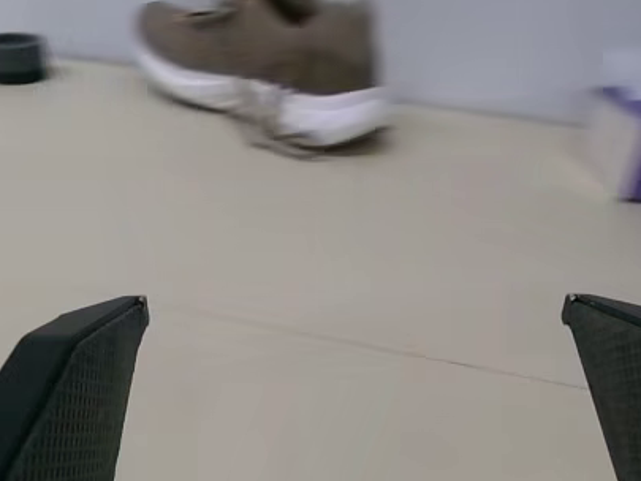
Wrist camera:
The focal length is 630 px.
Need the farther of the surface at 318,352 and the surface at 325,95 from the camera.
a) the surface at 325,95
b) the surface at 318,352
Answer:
a
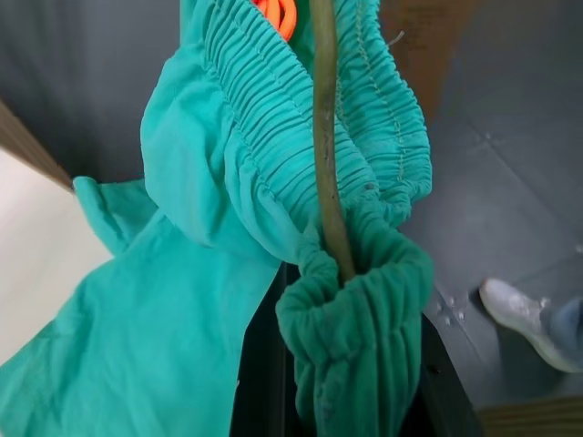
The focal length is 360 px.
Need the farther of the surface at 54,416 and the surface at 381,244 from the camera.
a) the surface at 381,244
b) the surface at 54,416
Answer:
b
